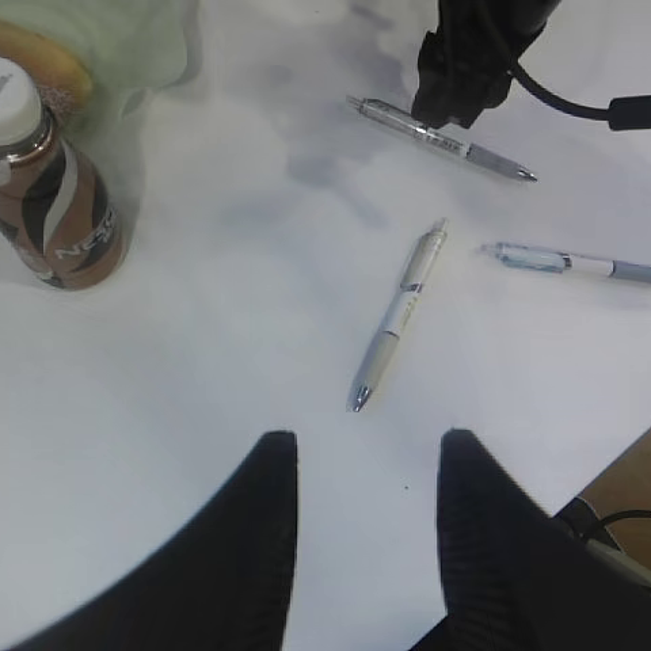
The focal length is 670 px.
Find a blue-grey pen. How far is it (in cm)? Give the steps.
Position in the image: (385, 114)
Edges: (347, 97), (531, 181)
Span in pixels = √((531 - 347)² + (181 - 97)²) = 202 px
Real span ≈ 14.7 cm
Depth = focal length × real span / span in pixels = 670 × 14.7 / 202 = 48.8 cm
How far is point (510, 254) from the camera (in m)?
0.462
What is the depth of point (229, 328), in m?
0.418
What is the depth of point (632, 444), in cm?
44.6
